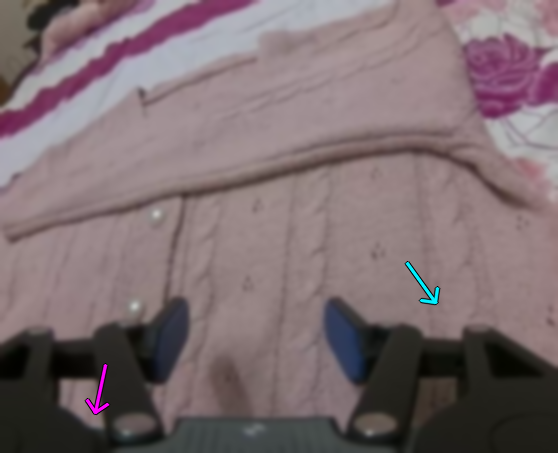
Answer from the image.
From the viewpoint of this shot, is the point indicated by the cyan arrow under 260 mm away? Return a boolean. true
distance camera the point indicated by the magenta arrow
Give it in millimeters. 182 mm
